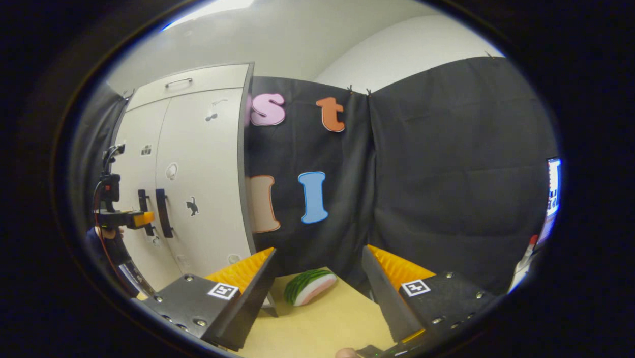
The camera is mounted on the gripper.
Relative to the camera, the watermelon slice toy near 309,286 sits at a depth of 57.5 centimetres.
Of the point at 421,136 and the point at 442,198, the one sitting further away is the point at 421,136.
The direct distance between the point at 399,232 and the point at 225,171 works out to 94.4 centimetres.
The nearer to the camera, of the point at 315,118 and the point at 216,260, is the point at 216,260.
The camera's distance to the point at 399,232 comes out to 83.9 centimetres.
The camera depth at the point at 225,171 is 38.2 centimetres.
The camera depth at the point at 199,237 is 33.3 centimetres.
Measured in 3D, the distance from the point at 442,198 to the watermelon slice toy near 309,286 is 79.3 centimetres.
